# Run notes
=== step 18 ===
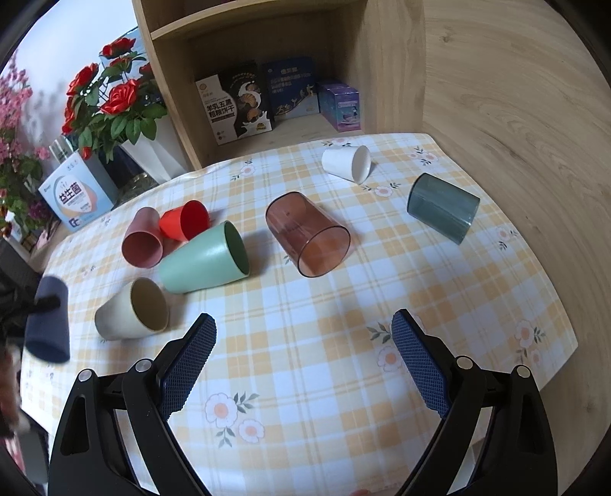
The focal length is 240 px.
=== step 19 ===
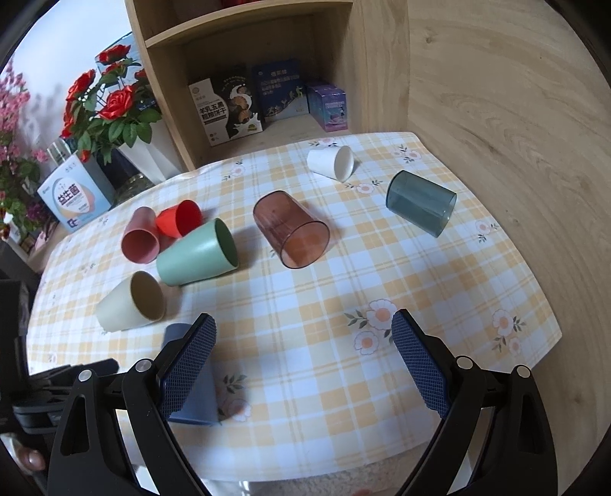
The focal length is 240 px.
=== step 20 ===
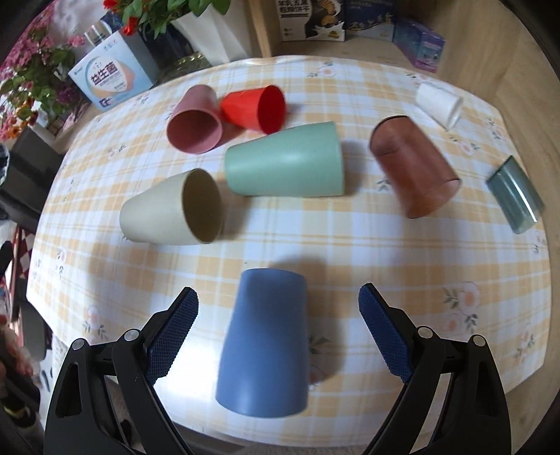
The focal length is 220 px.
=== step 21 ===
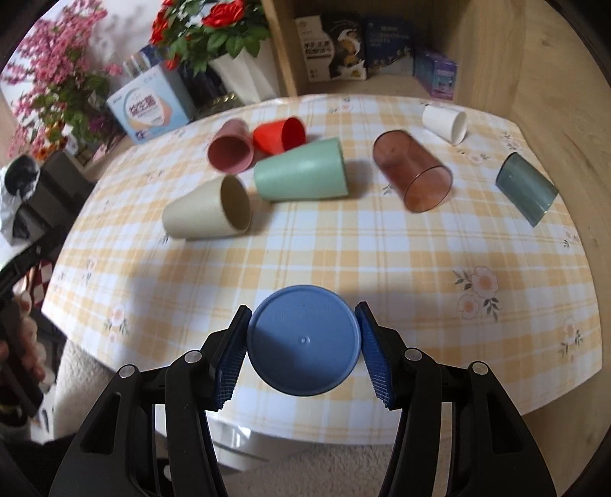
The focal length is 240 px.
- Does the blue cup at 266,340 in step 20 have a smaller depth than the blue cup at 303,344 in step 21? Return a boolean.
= False
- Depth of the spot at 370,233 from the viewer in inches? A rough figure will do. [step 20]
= 8
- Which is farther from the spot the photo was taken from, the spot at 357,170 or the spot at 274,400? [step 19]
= spot at 357,170
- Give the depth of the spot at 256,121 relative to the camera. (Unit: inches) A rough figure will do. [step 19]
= 25
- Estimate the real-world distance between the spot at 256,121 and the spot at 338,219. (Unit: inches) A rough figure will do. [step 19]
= 19
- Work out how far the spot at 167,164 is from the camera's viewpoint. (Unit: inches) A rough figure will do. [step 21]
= 17
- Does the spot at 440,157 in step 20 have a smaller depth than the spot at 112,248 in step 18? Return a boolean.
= True
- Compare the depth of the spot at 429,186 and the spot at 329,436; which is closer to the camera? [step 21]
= spot at 329,436
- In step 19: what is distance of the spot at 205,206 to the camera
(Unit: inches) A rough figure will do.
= 17
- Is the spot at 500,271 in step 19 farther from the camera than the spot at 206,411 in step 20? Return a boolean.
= True
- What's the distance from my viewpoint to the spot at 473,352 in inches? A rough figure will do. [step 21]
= 7
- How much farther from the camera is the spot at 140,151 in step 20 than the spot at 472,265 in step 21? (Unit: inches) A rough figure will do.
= 3
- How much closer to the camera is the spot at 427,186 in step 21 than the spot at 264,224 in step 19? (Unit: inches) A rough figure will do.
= 2
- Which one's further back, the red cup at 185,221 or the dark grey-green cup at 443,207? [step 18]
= red cup
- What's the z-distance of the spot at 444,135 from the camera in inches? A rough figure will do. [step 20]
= 9
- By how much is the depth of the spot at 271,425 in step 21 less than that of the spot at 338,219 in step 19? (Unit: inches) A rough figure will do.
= 7
